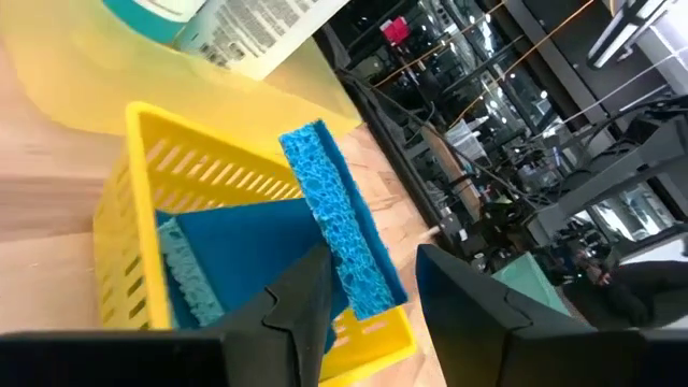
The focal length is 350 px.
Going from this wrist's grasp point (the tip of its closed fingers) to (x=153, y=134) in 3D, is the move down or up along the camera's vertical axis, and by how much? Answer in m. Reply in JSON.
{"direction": "up", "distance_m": 0.043}

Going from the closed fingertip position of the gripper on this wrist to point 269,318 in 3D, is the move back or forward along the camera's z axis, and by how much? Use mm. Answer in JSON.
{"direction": "back", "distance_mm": 49}

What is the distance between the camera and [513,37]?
4242 mm

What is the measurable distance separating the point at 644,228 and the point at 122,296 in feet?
16.119

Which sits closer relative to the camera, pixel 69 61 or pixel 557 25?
pixel 69 61

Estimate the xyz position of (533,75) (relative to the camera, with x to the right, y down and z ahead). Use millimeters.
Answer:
(2261, -1461, 4164)

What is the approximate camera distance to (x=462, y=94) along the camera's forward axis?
170.25 inches

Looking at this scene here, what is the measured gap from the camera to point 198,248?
11.8 centimetres

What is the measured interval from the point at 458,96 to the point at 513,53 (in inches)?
32.73

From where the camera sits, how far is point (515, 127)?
4.193m

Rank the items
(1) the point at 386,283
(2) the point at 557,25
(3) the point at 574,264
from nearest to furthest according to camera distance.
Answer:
(1) the point at 386,283, (3) the point at 574,264, (2) the point at 557,25

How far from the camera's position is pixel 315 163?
4.26 inches

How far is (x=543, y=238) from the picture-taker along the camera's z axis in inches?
21.98

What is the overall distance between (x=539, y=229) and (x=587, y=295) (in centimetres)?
136.6

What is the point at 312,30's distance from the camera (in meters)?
0.263

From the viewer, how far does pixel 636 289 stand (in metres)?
1.459

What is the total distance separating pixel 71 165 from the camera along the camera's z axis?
154 mm

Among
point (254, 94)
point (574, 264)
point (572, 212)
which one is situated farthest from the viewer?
point (574, 264)

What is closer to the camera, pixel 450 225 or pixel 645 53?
pixel 450 225

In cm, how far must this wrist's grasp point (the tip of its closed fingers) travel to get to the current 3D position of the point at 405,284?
30.3

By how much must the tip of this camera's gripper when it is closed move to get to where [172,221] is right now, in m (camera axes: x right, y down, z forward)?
(-0.070, -0.010, 0.010)

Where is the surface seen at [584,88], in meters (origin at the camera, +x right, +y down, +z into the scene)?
(2.750, -1.250, 3.980)

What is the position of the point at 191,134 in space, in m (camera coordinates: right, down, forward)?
(-0.065, -0.026, 0.147)

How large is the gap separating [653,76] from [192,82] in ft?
15.664

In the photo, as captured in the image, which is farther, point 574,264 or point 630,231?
point 630,231

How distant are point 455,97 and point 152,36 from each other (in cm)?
451.4

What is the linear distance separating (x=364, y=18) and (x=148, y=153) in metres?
5.233
